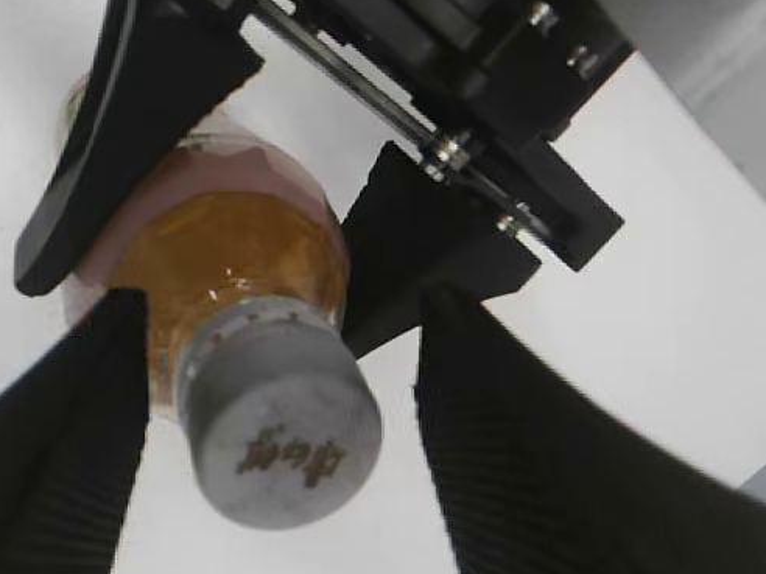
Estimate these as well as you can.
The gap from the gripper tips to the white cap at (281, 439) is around 0.6 in.
